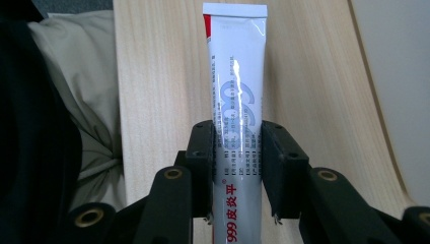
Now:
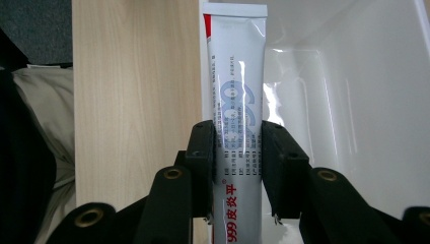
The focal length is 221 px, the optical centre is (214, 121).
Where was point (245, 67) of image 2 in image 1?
moved
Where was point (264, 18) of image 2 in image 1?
moved
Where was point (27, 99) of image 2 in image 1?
[46, 44]
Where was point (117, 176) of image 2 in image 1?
hidden
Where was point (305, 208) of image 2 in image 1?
on the gripper
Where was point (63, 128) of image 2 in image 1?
[95, 87]
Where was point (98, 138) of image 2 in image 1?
[159, 72]
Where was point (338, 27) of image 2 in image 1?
out of view
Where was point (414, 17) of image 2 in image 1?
out of view
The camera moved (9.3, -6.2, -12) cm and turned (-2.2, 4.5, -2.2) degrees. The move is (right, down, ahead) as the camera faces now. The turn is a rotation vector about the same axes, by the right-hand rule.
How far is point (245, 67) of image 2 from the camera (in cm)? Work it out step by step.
Same point in image 1: it moved, so can't triangulate
Depth by eye ≈ 9.1 cm
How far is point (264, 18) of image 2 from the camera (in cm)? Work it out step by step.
Same point in image 1: it moved, so can't triangulate
Depth by eye ≈ 9.5 cm
